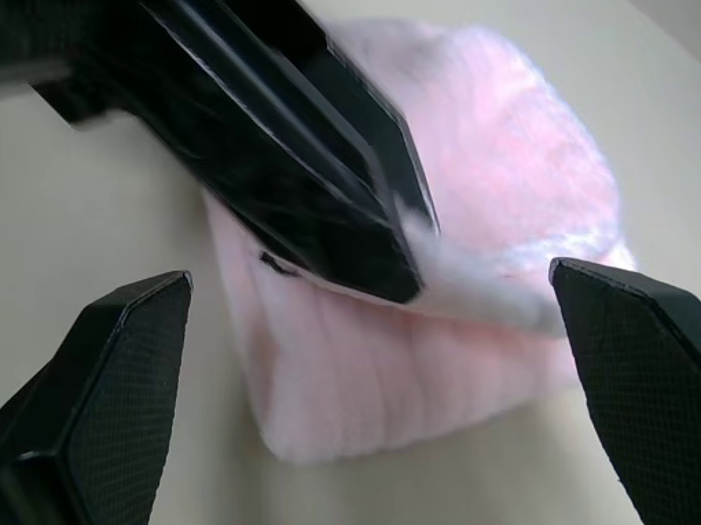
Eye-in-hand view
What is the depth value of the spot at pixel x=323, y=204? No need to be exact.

9 centimetres

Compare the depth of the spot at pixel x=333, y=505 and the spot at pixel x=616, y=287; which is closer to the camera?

the spot at pixel x=616, y=287

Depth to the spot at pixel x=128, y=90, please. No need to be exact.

9 centimetres

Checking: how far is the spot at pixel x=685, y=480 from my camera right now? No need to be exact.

7 centimetres

